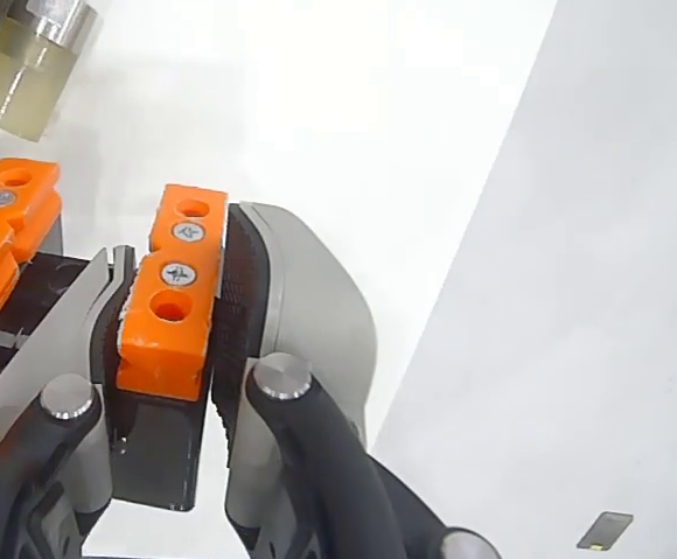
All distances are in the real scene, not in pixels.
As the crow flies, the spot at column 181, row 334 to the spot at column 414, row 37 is 6.7 inches.
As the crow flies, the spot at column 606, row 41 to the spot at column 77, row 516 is 43.5 inches.
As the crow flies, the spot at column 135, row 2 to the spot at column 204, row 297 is 5.0 inches.
